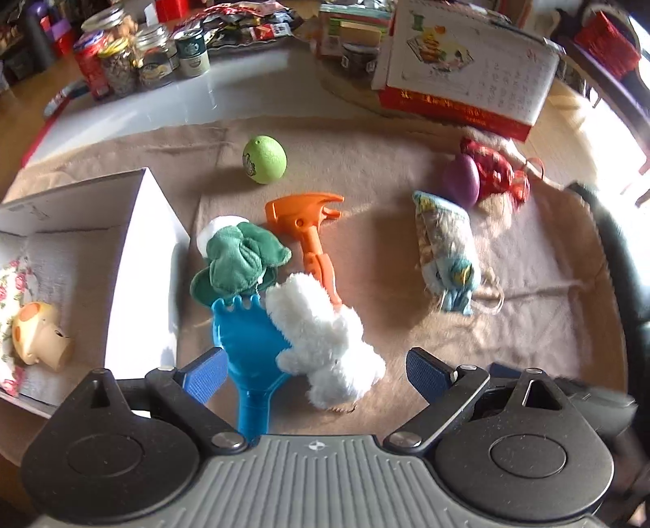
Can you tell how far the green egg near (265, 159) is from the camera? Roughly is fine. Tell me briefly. Maybe 29cm.
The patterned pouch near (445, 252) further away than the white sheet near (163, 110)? No.
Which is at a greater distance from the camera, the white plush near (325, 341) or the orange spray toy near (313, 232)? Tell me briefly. I think the orange spray toy.
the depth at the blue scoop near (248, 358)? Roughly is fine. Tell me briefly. Looks like 25cm.
